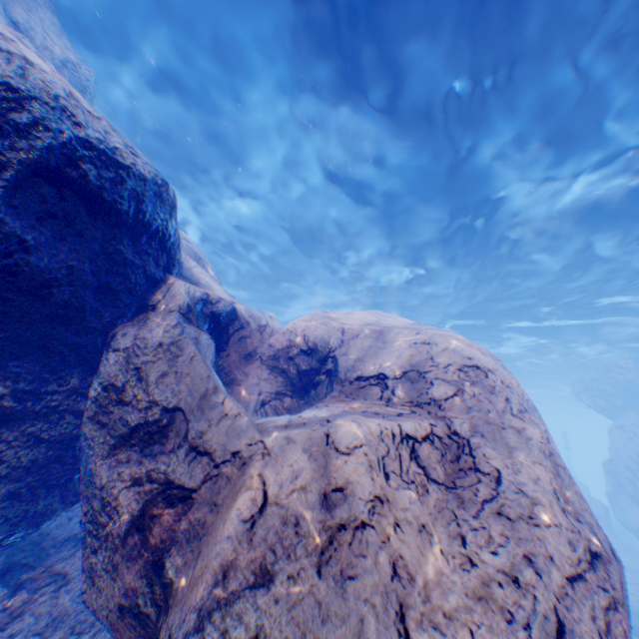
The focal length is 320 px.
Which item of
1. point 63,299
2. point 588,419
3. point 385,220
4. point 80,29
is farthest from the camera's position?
point 588,419

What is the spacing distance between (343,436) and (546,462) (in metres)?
2.38

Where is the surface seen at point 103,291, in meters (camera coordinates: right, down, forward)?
(-2.75, -0.36, 4.07)

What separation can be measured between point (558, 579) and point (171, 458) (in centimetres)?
377

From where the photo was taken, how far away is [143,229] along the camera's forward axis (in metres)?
4.20

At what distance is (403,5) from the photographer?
6.87 meters

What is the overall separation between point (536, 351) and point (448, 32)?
25.5 metres

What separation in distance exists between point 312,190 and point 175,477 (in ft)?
37.6

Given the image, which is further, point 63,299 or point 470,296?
point 470,296

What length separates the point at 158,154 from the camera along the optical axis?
1205 centimetres

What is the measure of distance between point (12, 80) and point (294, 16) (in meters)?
6.88

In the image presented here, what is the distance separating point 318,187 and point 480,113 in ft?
18.9

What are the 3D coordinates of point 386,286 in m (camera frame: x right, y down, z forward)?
(4.05, -2.01, 19.20)

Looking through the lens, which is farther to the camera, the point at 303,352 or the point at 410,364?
the point at 303,352

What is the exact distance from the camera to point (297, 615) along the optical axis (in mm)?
2283

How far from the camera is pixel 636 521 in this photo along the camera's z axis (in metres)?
19.2

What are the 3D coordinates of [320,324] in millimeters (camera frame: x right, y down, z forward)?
(29, 108, 6258)

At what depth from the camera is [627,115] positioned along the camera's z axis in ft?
27.0

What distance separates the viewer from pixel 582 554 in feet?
9.56

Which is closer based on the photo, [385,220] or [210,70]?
[210,70]

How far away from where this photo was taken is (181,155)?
39.1ft

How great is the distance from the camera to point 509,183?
1078 cm

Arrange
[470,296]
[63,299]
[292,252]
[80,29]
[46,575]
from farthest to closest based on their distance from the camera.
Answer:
[470,296] > [292,252] > [80,29] > [46,575] > [63,299]
